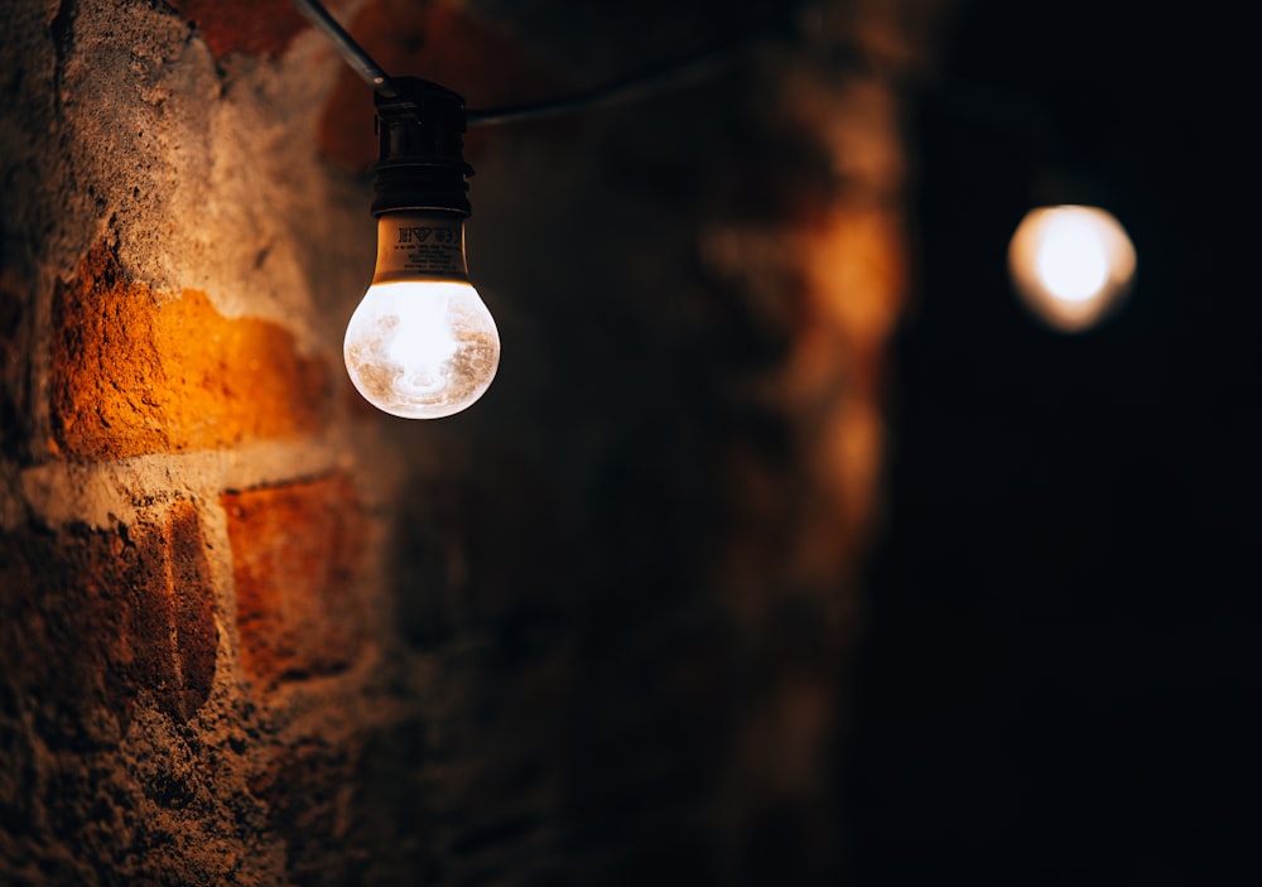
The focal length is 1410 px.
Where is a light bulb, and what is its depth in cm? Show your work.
Position in the image: (420, 266)
Opposite edges: (415, 77), (423, 418)
Apparent size = √((423 − 415)² + (418 − 77)²) = 341 px
Actual size ≈ 9.7 cm
Distance from the camera = focal length × actual size ÷ apparent size = 1410 × 9.7 ÷ 341 = 40.1 cm
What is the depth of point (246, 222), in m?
0.446
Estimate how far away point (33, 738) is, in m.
0.403
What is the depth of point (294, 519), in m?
0.461
